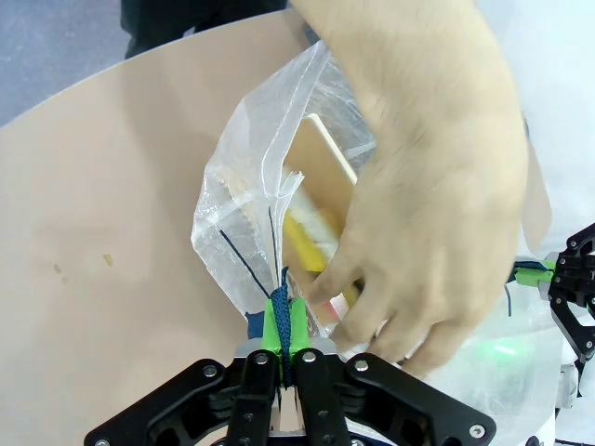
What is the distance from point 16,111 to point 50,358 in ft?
3.94

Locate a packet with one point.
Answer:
(309,241)

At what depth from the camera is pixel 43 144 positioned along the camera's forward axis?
0.28 meters

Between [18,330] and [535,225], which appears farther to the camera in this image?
[535,225]

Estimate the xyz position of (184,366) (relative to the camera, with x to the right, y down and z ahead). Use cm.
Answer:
(-12.2, 15.0, 33.0)

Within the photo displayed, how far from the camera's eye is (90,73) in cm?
103.3

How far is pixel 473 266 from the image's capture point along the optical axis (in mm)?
150

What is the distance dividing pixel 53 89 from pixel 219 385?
1.39m

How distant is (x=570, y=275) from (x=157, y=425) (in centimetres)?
29.1

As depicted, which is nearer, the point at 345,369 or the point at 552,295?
the point at 345,369

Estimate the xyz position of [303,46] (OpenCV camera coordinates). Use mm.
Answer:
(8, -243, 407)

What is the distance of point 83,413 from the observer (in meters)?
0.28

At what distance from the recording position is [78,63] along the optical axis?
39.75 inches

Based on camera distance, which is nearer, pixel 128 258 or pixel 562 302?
pixel 562 302

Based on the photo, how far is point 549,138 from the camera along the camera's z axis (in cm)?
101.0

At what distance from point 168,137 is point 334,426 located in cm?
33.6

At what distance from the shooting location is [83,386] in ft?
0.92

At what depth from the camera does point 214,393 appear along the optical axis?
0.09 m
